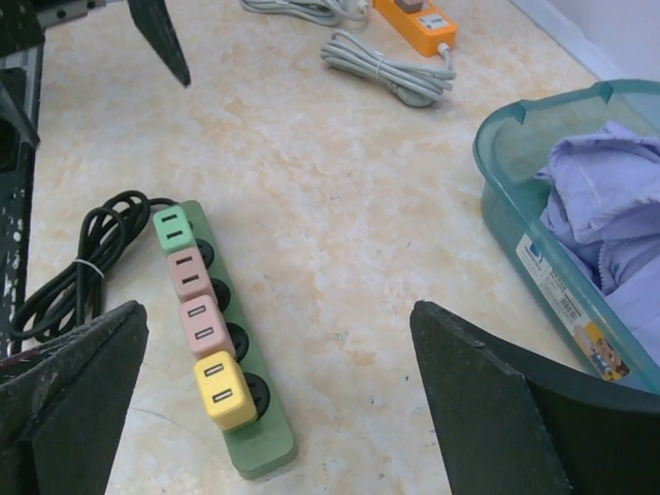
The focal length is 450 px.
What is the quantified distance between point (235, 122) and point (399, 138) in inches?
7.70

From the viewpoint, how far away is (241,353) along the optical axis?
0.333 m

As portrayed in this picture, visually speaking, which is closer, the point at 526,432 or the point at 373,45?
the point at 526,432

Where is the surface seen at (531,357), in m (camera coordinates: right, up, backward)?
(0.043, -0.024, -0.100)

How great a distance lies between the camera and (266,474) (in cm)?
31.5

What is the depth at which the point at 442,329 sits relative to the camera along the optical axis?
0.406ft

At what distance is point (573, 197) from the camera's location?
41.1 cm

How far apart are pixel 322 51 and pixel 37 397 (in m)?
0.568

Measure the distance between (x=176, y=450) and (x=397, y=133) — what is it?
40.1 centimetres

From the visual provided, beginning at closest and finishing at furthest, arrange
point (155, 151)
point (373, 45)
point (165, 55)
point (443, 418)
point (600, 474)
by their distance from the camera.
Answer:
point (600, 474)
point (443, 418)
point (165, 55)
point (155, 151)
point (373, 45)

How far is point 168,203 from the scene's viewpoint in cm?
43.8

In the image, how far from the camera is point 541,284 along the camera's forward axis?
379 mm

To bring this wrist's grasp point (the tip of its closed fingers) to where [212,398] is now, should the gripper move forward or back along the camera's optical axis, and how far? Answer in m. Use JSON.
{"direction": "forward", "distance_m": 0.123}

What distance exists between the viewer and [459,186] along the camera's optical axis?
0.485m

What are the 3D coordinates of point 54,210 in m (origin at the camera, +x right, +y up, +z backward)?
(-0.290, 0.039, -0.444)

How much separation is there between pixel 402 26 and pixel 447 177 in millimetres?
281

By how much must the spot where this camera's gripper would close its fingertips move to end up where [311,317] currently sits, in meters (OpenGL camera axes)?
(0.000, -0.039, -0.241)

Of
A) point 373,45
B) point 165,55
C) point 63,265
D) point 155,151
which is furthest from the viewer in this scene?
point 373,45

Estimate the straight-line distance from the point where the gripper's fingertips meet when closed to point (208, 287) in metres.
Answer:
0.184

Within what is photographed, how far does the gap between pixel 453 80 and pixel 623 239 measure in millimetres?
310

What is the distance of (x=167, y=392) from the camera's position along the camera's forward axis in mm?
345

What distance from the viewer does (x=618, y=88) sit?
0.455m

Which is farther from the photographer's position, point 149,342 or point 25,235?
point 25,235

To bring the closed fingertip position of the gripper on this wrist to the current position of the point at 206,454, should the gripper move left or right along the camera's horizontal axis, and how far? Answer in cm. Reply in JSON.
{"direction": "left", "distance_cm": 7.5}

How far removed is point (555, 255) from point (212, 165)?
0.344m

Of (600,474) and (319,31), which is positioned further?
(319,31)

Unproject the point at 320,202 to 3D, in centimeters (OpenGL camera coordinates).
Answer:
(-1.1, 4.6, -46.4)
